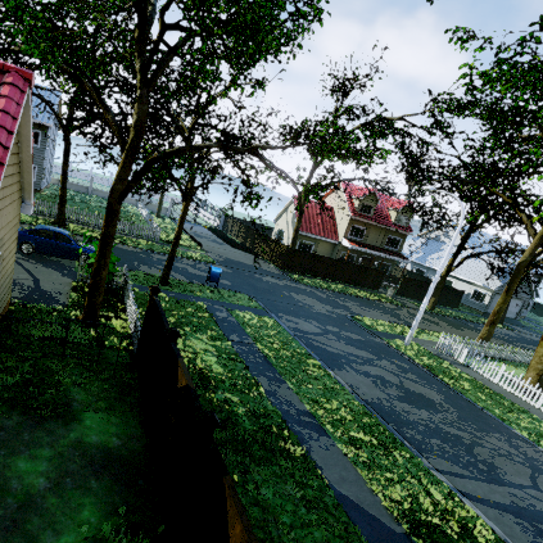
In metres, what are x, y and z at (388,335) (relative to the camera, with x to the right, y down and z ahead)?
(7.12, 4.12, 26.20)

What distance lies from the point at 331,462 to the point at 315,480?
1.09m

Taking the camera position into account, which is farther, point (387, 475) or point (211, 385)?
point (211, 385)

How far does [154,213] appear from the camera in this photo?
5297cm

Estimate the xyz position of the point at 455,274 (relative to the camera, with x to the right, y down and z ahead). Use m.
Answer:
(22.74, 0.76, 55.26)

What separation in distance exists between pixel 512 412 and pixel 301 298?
558 inches

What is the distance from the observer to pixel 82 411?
845cm

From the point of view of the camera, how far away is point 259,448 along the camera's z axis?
9.45m

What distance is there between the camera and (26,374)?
30.2ft

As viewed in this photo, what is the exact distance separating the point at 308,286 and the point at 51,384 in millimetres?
26964

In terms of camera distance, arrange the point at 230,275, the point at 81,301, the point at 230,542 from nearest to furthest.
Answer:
the point at 230,542 < the point at 81,301 < the point at 230,275

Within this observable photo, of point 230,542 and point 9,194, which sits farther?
point 9,194

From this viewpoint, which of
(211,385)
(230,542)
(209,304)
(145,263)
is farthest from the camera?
(145,263)

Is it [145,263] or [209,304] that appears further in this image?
[145,263]

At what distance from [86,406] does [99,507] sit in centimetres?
311

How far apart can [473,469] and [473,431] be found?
10.3ft

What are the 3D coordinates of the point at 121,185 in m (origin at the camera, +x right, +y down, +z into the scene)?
(-4.43, -2.47, 12.01)

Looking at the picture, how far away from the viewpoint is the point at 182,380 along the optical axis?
6.85 m

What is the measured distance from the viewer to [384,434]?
12674mm

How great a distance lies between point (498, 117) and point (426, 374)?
66.2 feet

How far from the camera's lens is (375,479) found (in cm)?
991

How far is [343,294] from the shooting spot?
3625 centimetres

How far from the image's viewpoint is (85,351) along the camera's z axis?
10.6 meters
